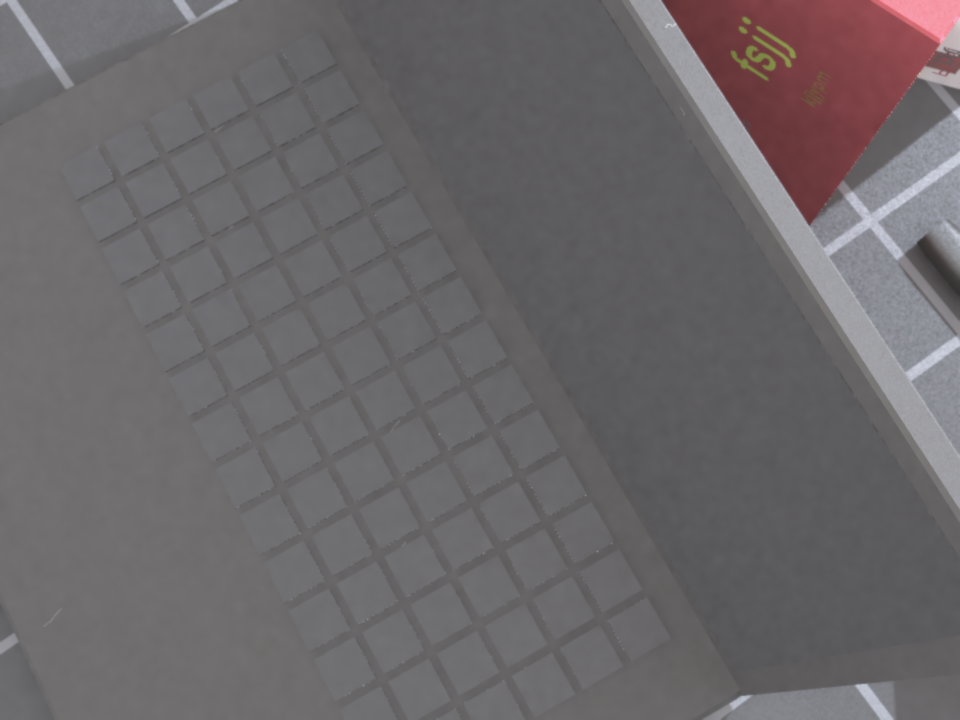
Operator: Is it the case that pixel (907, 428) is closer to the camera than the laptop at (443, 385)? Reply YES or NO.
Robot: YES
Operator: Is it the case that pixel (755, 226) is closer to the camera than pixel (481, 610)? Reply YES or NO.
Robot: YES
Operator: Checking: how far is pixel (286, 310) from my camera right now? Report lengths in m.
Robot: 0.459
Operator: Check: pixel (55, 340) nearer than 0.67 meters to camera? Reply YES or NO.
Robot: YES
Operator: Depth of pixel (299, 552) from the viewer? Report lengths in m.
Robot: 0.439
